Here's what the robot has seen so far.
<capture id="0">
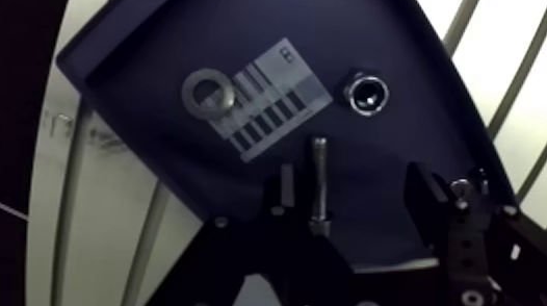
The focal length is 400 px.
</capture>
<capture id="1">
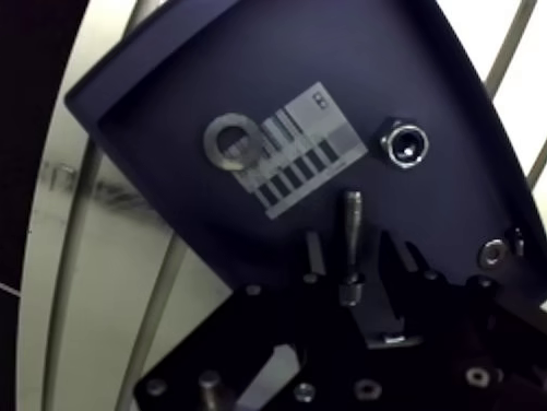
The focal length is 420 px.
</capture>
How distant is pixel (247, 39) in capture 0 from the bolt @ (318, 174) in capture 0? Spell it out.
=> three inches
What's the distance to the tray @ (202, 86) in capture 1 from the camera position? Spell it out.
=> six inches
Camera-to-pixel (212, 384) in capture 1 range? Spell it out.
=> four inches
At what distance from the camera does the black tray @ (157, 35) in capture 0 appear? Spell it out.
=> six inches
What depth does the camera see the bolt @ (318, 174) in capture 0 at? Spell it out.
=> seven inches
